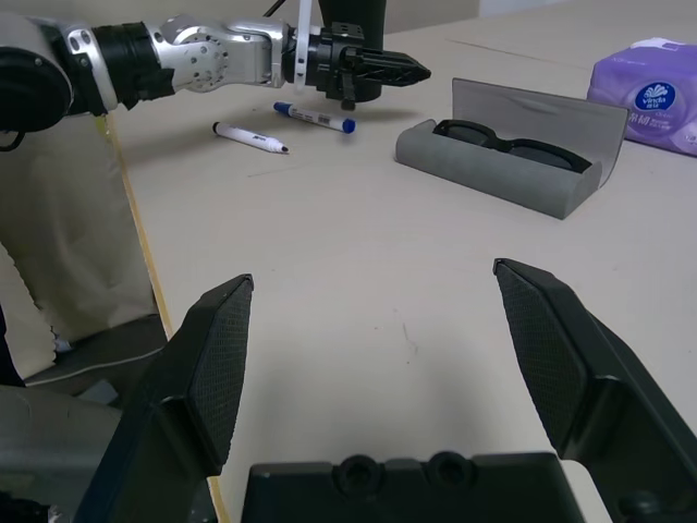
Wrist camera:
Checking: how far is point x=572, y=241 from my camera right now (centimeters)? 28.4
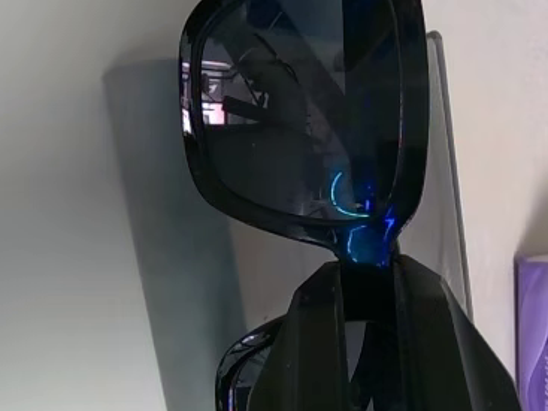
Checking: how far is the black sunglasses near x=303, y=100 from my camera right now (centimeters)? 12.7
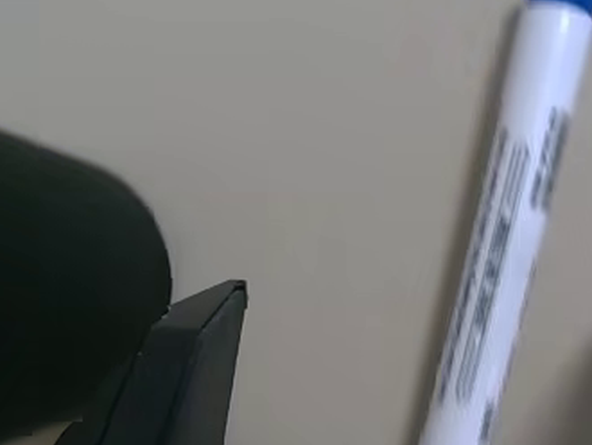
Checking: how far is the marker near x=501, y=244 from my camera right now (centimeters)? 13.9
